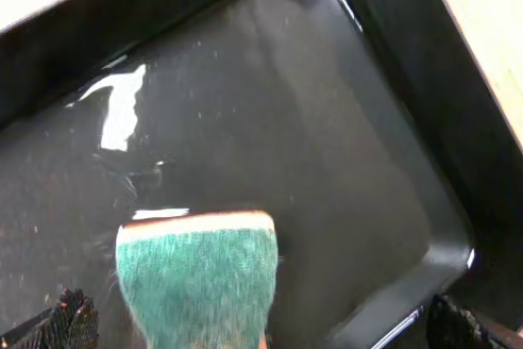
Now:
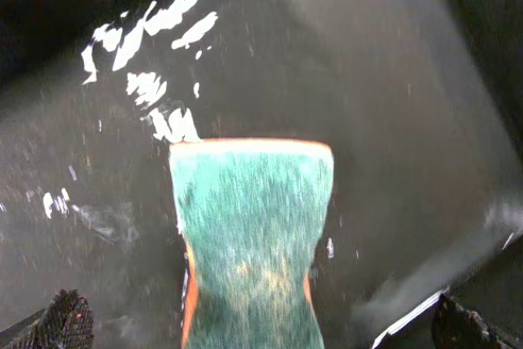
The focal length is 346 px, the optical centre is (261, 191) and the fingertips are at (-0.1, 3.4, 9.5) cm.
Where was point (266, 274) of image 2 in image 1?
[220, 348]
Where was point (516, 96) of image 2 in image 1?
[447, 152]
